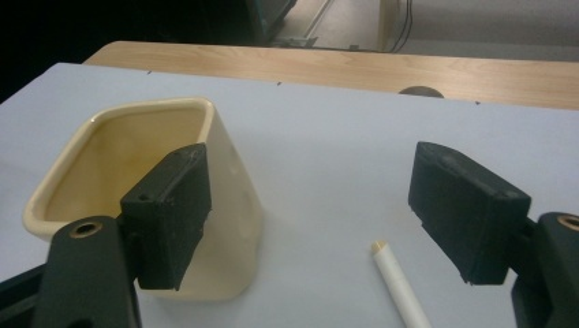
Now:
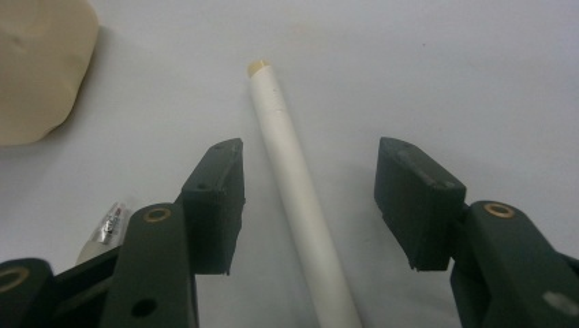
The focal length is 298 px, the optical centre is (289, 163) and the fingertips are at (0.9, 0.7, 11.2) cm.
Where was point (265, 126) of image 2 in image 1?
[394, 292]
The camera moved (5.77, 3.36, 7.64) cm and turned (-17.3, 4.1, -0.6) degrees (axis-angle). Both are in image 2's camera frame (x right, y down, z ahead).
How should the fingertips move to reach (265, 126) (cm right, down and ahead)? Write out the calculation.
Match in image 1: (394, 292)
Lens distortion: small
Without the rotation = (394, 292) rotated by (17.3, -4.1, 0.6) degrees = (363, 194)
Parallax in x = 363 - 265 = 98 px
Pixels from centre = 363 - 289 = 74 px
Depth = (focal length * move right - pixels from centre * move ahead) / parallax = (298 * 5.77 - 74 * 7.64) / 98 = (1719.46 - 565.36) / 98 = 1154.1 / 98 = 11.8 cm
Right of the camera = (x - centre x) * depth / focal length = (265 - 289) * 11.8 / 298 = -1.0 cm
Down from the camera = (y - centre y) * depth / focal length = (126 - 163) * 11.8 / 298 = -1.5 cm
Offset = (right, down, depth) - fingertips = (-1.0, -1.5, 11.8) - (0.9, 0.7, 11.2) = (-1.9, -2.2, 0.6) cm
Between the fingers? no
